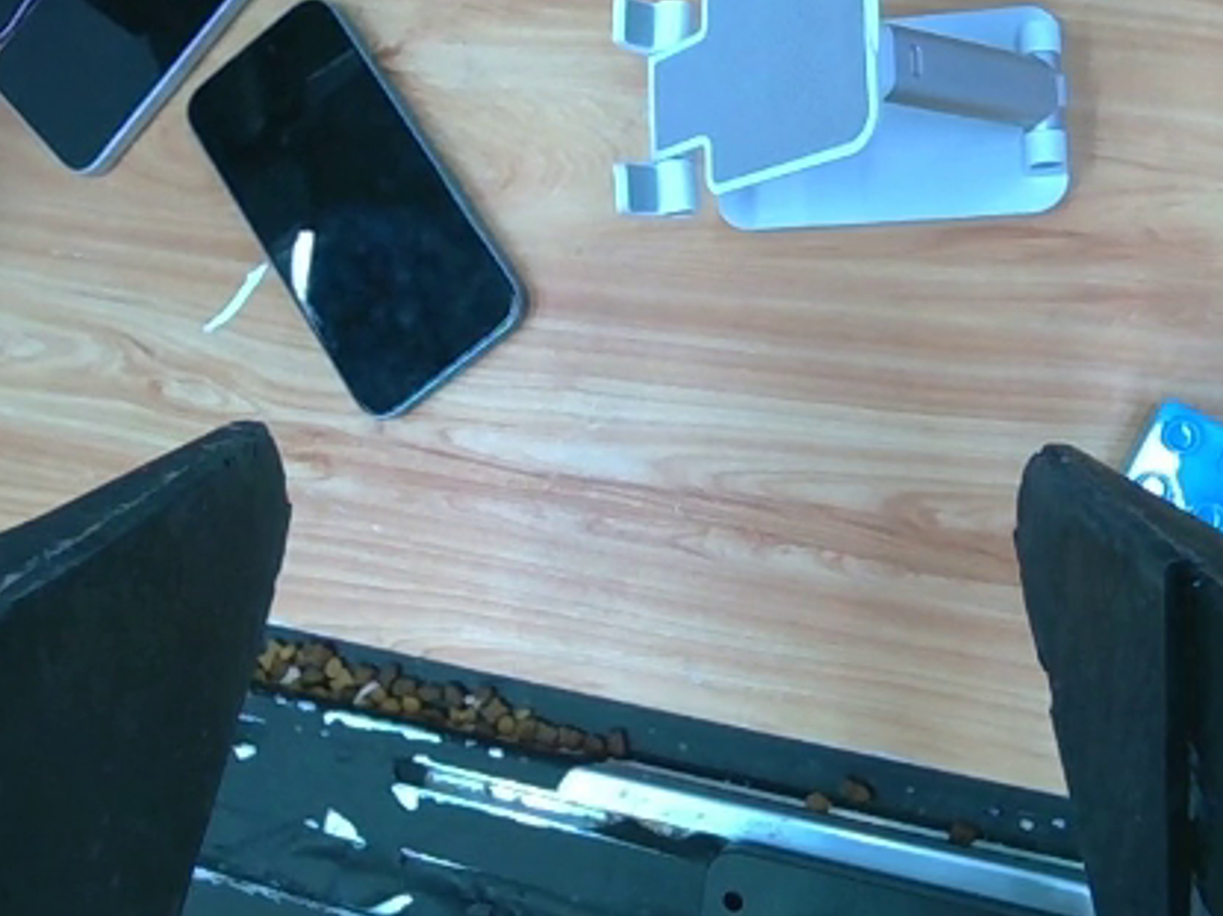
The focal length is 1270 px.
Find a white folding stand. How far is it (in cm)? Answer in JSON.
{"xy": [859, 119], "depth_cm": 31.1}
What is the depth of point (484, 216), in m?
0.439
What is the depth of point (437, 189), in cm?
43.5
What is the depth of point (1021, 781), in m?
0.372
